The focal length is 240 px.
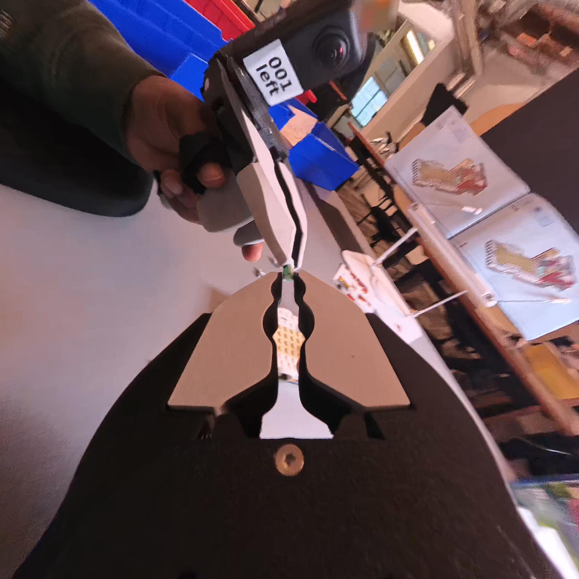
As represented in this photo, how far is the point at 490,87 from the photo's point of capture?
383.2 cm

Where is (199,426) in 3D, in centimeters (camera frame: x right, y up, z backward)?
(-2.2, -3.3, -5.9)

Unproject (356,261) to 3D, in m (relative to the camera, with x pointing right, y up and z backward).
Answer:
(0.151, 0.063, -0.545)

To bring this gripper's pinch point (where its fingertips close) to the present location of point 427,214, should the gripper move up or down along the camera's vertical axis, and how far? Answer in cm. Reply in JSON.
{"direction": "up", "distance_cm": 12.1}

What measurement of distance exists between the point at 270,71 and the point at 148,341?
0.699 feet

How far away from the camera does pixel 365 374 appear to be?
0.235ft

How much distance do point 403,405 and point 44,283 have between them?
0.689 feet

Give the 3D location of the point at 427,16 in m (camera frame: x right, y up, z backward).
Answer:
(2.220, 4.395, -3.910)

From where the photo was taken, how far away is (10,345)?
130 millimetres

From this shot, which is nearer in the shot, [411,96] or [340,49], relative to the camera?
[340,49]

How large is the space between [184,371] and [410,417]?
0.207 ft

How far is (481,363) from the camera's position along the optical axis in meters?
2.079

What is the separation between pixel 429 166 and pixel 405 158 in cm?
4.4

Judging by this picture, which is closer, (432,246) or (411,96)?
(432,246)

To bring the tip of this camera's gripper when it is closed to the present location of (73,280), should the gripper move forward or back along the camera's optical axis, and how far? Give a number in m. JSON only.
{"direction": "forward", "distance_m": 0.022}

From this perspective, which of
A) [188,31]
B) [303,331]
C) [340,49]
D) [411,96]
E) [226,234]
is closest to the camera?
[303,331]

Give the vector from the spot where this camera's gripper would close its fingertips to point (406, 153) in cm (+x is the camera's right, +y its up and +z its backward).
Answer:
(21.4, 23.9, -29.7)

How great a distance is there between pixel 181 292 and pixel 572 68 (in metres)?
5.296

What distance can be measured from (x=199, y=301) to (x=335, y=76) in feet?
0.678

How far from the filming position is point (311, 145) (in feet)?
1.710

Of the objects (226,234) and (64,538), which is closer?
(64,538)

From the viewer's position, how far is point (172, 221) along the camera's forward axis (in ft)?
0.842

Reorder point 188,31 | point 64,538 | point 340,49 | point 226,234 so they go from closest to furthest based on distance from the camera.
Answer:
point 64,538, point 340,49, point 226,234, point 188,31

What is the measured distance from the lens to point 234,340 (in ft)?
0.273

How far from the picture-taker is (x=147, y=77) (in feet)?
0.565

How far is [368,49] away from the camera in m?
2.629

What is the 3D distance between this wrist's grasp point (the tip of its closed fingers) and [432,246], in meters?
0.393
